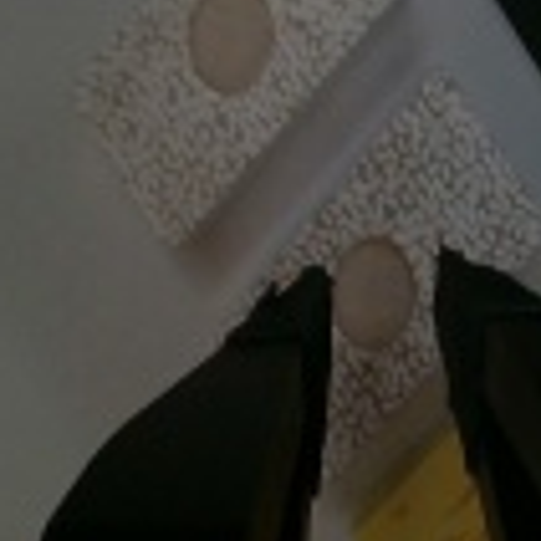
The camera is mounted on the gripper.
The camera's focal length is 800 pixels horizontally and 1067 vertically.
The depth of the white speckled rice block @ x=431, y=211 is 18.9 cm.
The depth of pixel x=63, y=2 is 20.0 cm.
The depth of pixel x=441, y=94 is 18.5 cm.
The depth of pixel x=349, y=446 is 19.8 cm.
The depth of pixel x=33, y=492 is 21.2 cm.
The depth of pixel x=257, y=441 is 8.9 cm.
